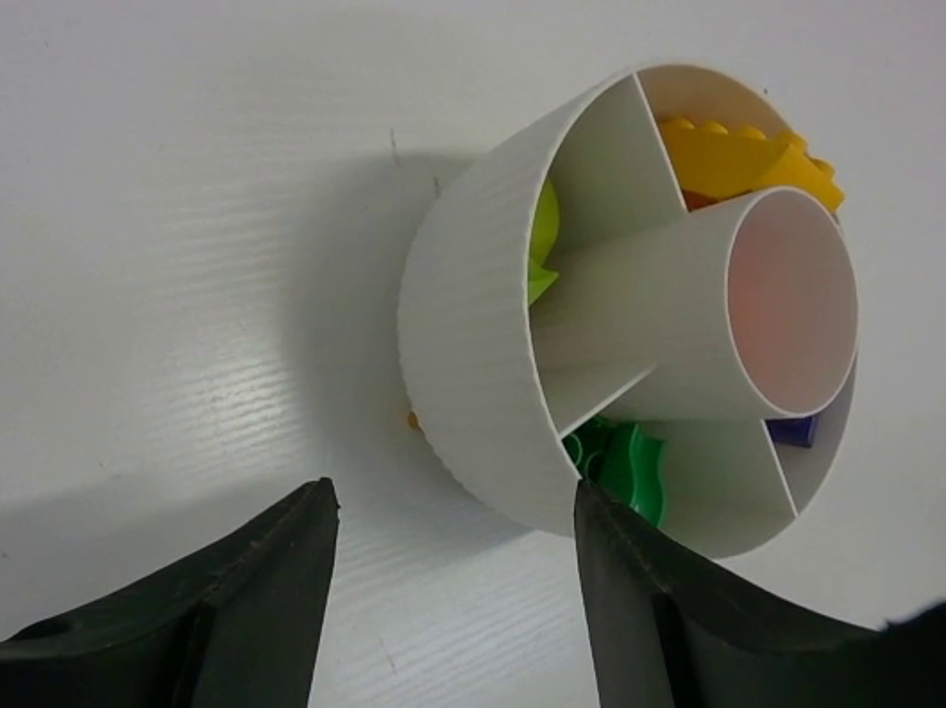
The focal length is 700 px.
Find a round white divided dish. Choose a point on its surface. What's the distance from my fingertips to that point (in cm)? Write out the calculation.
Where the fingertips would meet: pixel (452, 501), depth: about 14.9 cm
Round white divided dish: pixel (496, 403), depth: about 18.7 cm
Ahead = object depth - fingertip depth = 18.7 - 14.9 = 3.8 cm
Right of the fingertips: about 1.0 cm
Down from the fingertips: about -2.1 cm
Distance = sqrt(ahead^2 + right^2 + down^2) = sqrt(3.8^2 + 1.0^2 + (-2.1)^2) = 4.5 cm
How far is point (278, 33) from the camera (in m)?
0.233
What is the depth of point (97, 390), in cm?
20.2
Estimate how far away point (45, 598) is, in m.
0.194
